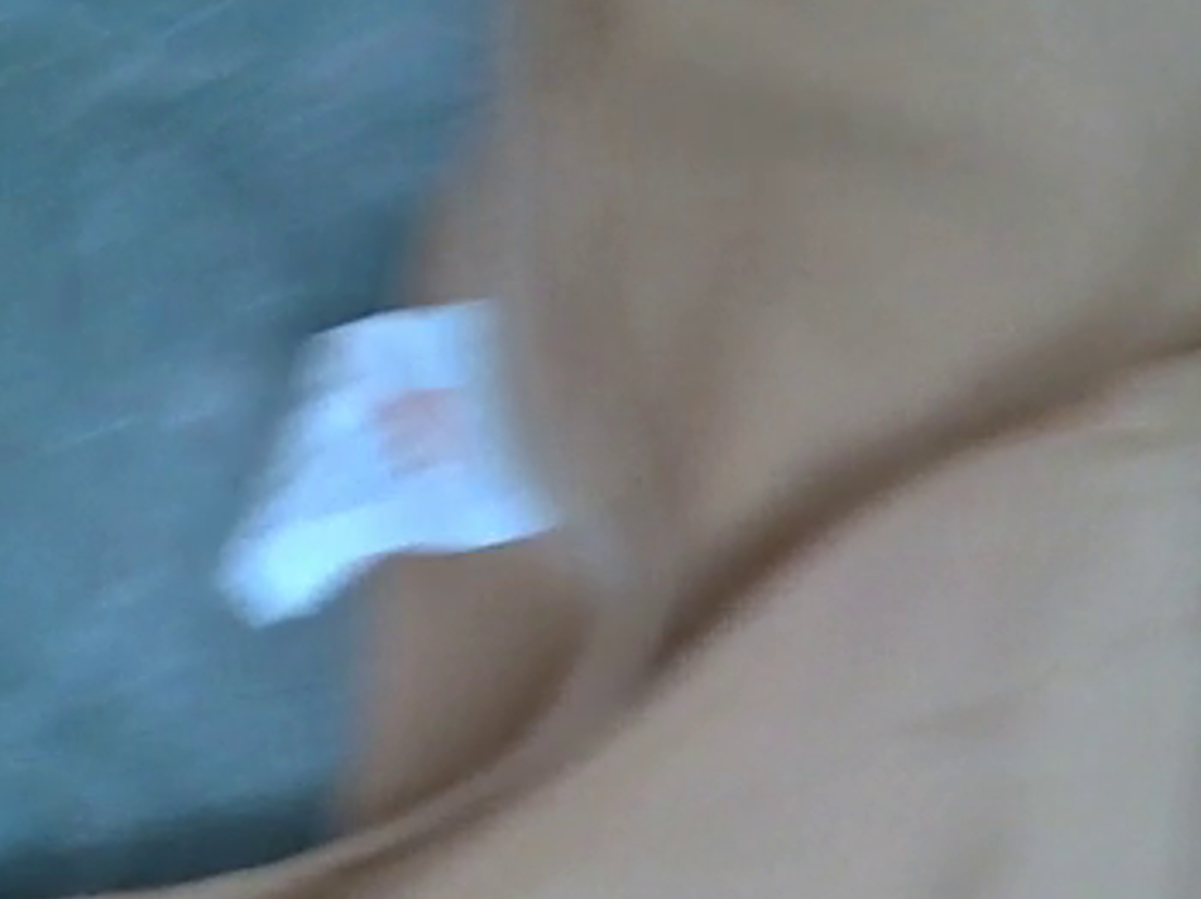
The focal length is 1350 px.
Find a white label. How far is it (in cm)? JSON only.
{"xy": [389, 451], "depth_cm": 15.4}
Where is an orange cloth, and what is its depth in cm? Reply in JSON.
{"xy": [917, 780], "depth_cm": 17.1}
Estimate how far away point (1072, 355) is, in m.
0.16
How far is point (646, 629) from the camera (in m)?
0.16
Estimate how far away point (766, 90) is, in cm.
15.1
